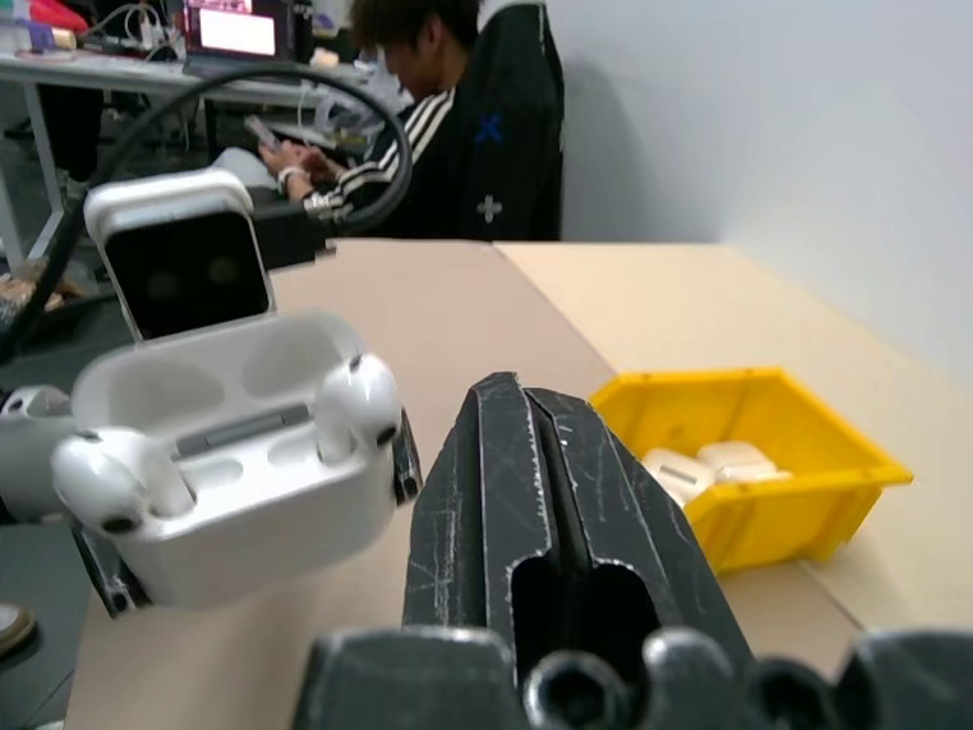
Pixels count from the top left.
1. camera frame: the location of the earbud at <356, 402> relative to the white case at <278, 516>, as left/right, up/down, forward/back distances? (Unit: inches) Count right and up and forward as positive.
0.7, 1.0, -0.2
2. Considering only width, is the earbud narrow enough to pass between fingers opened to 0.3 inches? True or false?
False
